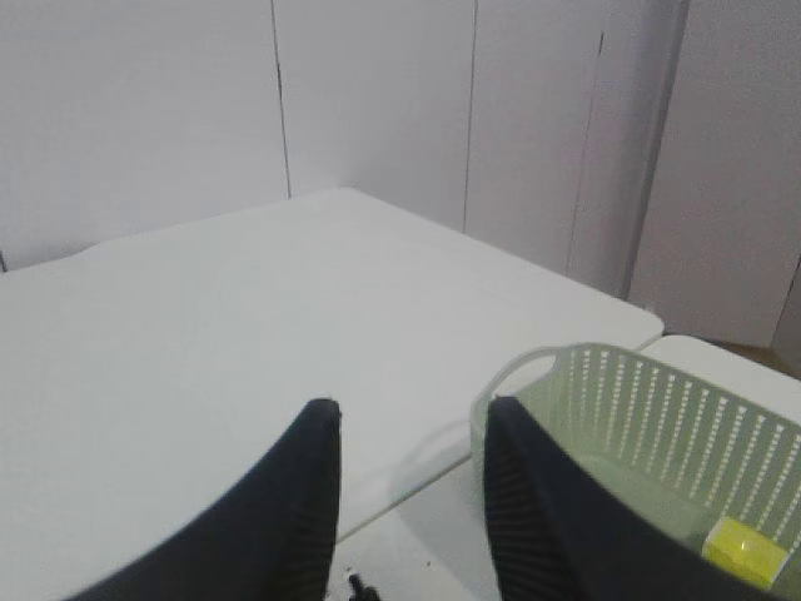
[INFO] the basket at [680, 447] offset from the jaw tips along pointing direction: 250 millimetres
[INFO] the basket at [680, 447] lateral offset from the gripper axis: right 184 millimetres
